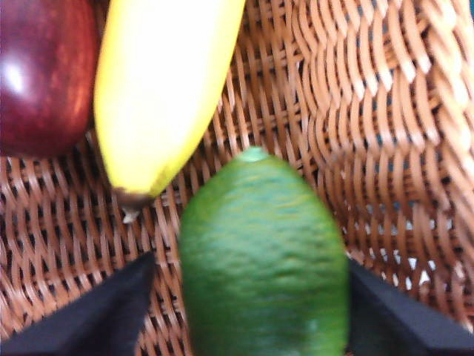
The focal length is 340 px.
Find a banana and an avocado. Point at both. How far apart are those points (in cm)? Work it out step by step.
Banana: pixel (159, 89), depth: about 9.8 cm
Avocado: pixel (263, 259), depth: about 8.9 cm
Difference across the image: about 5.6 cm
Depth difference = 9.8 - 8.9 = 0.9 cm
Straight-line distance = sqrt(difference across the image^2 + depth difference^2) = sqrt(5.6^2 + 0.9^2) = 5.7 cm
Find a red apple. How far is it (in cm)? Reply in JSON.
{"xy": [41, 75], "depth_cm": 9.0}
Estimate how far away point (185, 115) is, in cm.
10.2
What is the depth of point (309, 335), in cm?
9.0
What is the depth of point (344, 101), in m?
0.123
